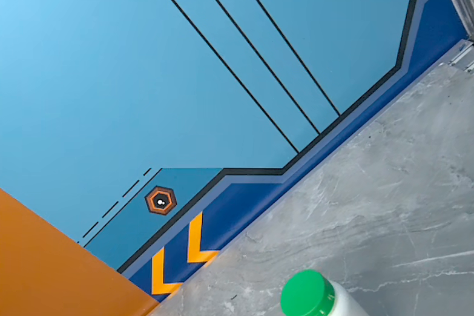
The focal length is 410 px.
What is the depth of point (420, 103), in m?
0.49
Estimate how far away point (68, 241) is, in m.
0.61
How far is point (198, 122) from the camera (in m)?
0.55
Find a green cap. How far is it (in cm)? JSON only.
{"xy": [310, 296], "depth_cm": 30.3}
